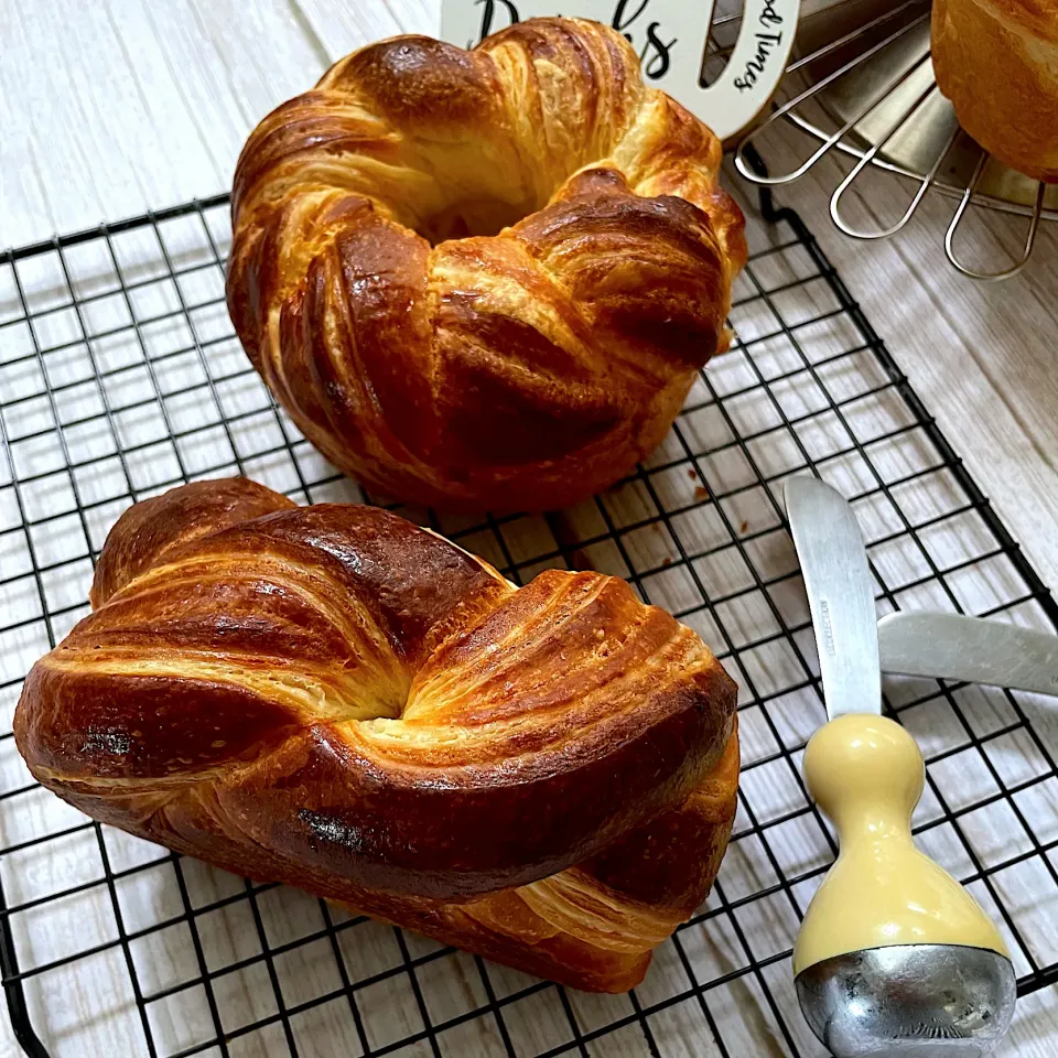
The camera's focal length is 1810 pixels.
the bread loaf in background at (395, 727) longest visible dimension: 5.7 inches
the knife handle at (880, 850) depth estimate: 15.5 inches
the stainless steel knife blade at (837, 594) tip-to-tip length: 2.3 inches
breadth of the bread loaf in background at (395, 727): 3.1 inches
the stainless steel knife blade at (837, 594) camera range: 17.4 inches
